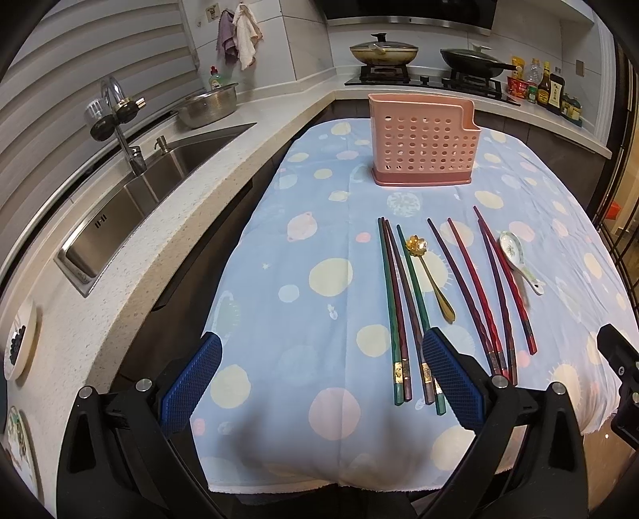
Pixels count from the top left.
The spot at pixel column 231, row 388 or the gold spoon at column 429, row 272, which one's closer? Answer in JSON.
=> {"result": "spot at pixel column 231, row 388"}
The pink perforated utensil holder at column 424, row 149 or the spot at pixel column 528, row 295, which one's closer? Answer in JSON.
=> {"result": "spot at pixel column 528, row 295"}
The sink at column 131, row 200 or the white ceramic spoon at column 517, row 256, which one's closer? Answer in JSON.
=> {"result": "white ceramic spoon"}
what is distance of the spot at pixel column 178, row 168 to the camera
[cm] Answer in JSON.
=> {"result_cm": 70.4}
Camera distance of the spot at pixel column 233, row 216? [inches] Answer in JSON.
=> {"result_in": 16.2}
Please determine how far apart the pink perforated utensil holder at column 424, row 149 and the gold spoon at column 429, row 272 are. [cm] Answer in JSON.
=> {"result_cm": 20.4}
